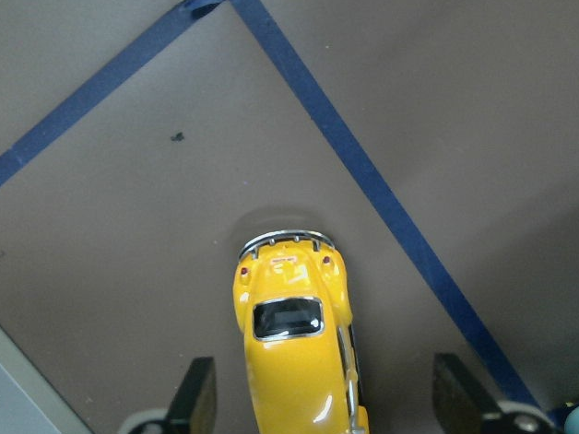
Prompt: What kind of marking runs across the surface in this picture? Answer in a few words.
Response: Blue tape lines

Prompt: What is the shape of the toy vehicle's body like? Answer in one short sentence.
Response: It is rounded and curvy, like a classic Beetle.

Prompt: Find the depth of the spot at pixel 245,109. [cm] Round it.
Response: Roughly 18 centimetres

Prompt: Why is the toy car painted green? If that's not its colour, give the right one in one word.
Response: Yellow

